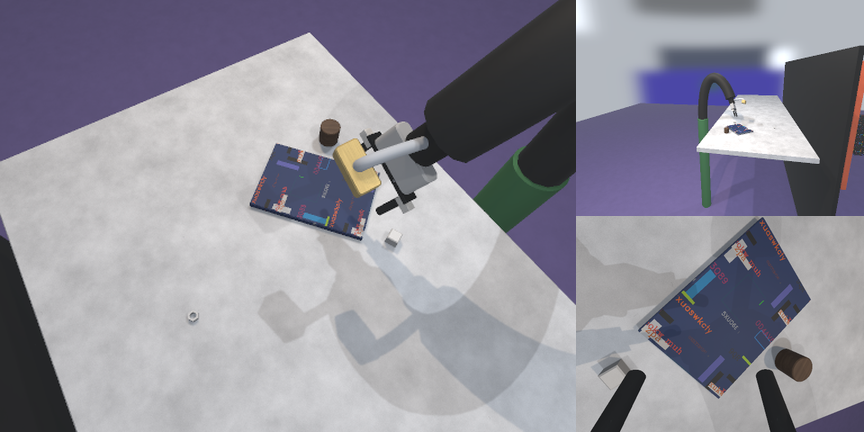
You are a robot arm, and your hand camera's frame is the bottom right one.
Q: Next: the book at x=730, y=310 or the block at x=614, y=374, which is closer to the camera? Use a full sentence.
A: When the book at x=730, y=310 and the block at x=614, y=374 are compared by distance to the camera, the closer is the block.
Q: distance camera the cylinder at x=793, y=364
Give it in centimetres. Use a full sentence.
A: The camera is separated from the cylinder at x=793, y=364 by 19 cm.
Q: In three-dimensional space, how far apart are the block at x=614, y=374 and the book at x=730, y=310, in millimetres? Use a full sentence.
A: The block at x=614, y=374 and the book at x=730, y=310 sit about 127 mm from each other.
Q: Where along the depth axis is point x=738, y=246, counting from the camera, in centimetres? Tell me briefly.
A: Point x=738, y=246 has a depth from the camera of 17 cm.
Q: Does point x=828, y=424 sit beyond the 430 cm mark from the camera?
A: No.
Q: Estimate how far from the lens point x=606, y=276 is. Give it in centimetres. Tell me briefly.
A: Looking through the camera, point x=606, y=276 is about 14 cm away.
